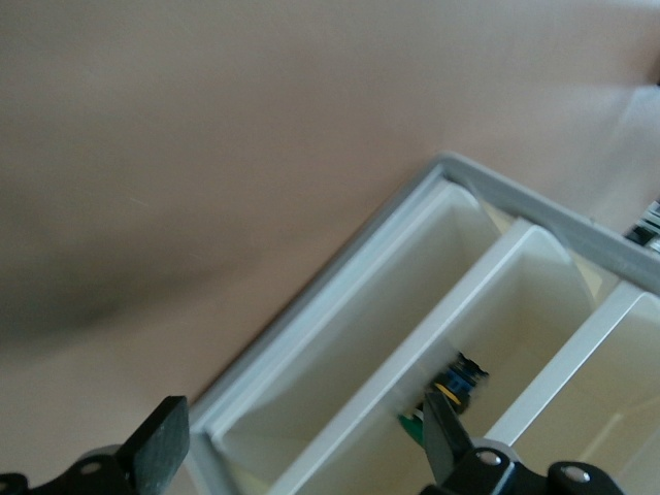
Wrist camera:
Would moving the gripper 7 cm in its pointing direction leave it still before the green-capped button @ (413, 425)? True or false? -> true
Give the lateral move that would center the gripper on the green-capped button @ (413, 425). [centimeters] -> right by 7.5 cm
How far do you have to raise or lower the gripper, in its own frame, to point straight at the green-capped button @ (413, 425)? [centimeters] -> down by 9.2 cm
